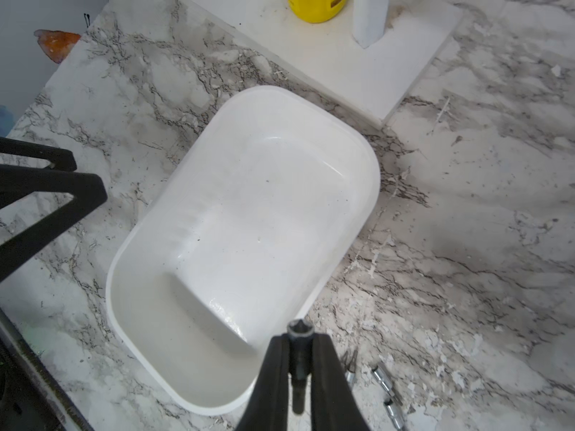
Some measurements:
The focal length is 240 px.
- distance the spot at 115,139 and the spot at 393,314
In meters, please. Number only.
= 0.388
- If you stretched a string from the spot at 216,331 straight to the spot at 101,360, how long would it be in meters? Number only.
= 0.139
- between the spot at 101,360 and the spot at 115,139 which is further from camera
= spot at 115,139
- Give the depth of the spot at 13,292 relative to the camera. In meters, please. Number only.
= 0.313
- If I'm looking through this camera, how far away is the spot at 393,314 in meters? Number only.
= 0.224
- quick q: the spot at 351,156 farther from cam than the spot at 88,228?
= no
